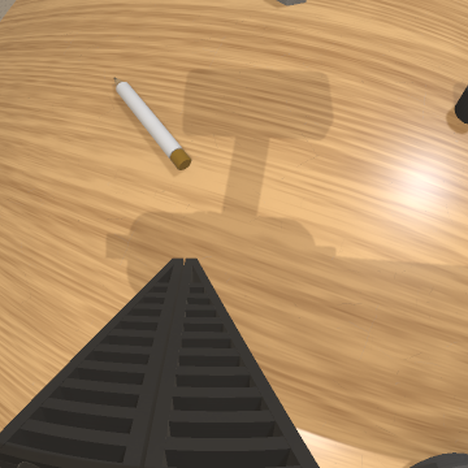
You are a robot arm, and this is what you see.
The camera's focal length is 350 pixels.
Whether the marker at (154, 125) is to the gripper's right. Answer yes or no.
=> No.
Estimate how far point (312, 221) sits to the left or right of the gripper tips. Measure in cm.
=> 7.5 right
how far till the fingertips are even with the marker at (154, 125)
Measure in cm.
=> 13.9
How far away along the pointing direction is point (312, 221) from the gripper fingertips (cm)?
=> 8.5
